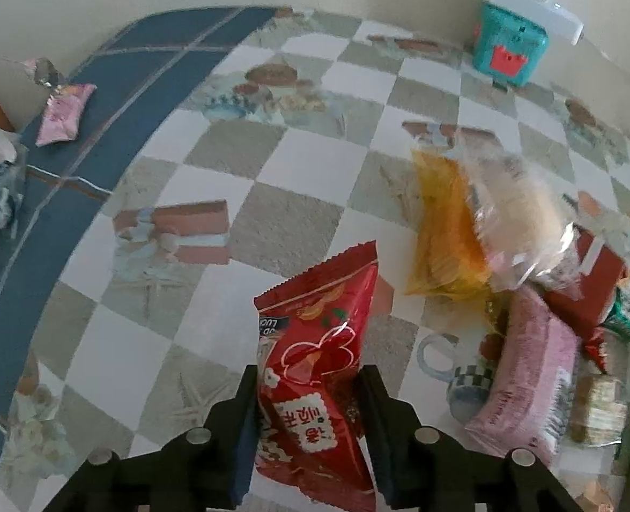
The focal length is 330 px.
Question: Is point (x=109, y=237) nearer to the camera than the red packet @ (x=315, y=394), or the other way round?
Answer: the red packet @ (x=315, y=394)

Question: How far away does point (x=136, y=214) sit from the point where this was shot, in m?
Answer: roughly 0.215 m

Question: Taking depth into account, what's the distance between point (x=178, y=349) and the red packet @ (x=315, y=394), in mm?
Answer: roughly 115 mm

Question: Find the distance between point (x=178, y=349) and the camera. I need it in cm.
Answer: roughly 17.3 cm

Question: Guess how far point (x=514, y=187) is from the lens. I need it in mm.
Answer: roughly 130 mm

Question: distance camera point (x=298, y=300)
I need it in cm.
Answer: roughly 11.7 cm

